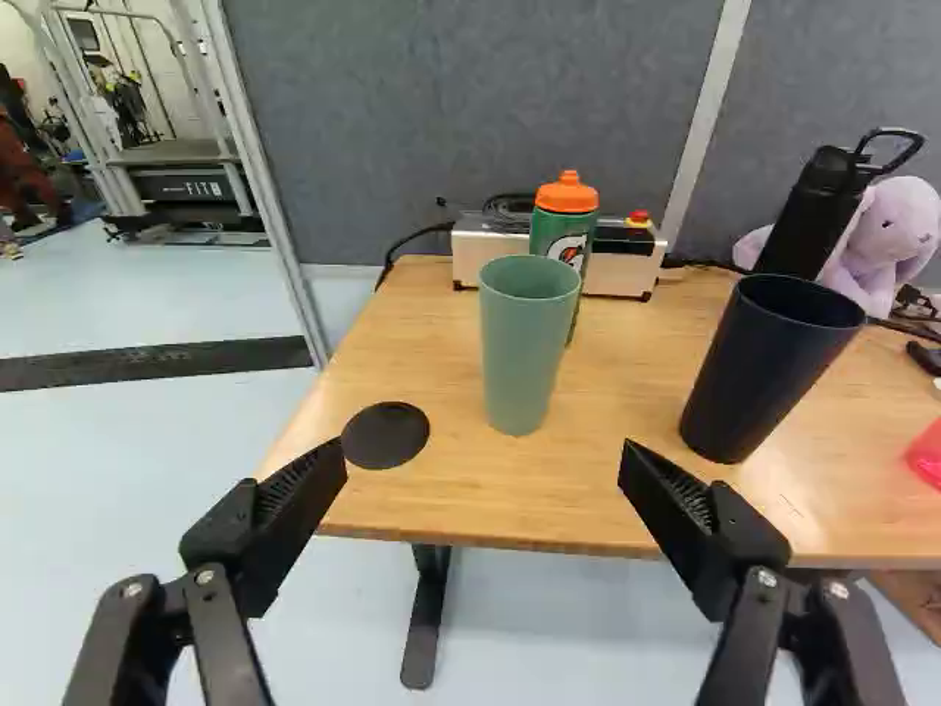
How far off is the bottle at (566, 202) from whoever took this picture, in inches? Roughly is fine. 15 inches.
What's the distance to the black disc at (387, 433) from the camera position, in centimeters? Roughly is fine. 38 centimeters.
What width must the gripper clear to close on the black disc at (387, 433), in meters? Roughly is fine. 0.09 meters.
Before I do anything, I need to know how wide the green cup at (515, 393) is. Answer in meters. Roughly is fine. 0.07 meters.
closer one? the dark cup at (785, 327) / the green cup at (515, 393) The dark cup.
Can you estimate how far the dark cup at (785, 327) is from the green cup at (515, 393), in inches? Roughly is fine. 8 inches.
